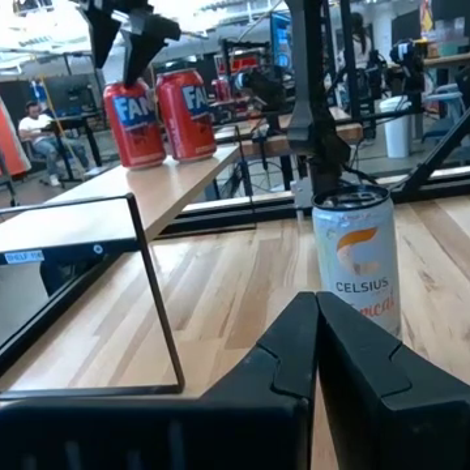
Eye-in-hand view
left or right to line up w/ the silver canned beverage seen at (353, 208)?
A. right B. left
A. right
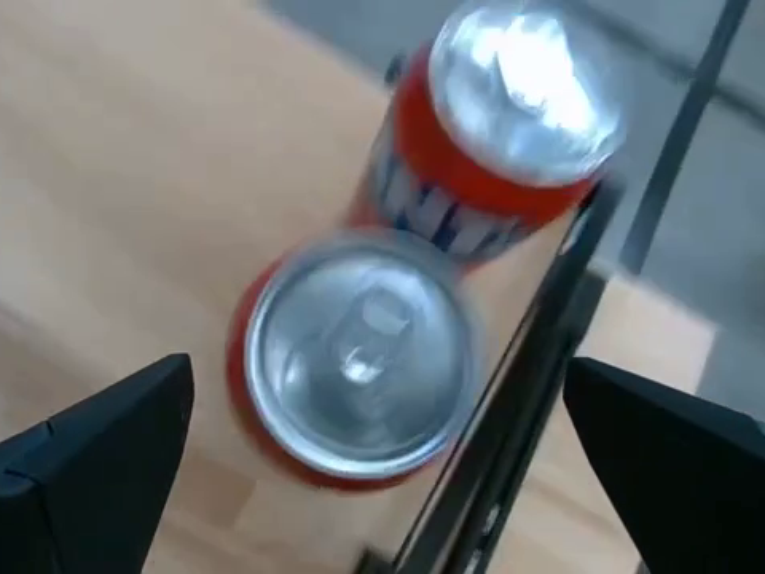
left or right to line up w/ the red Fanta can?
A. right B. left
A. right
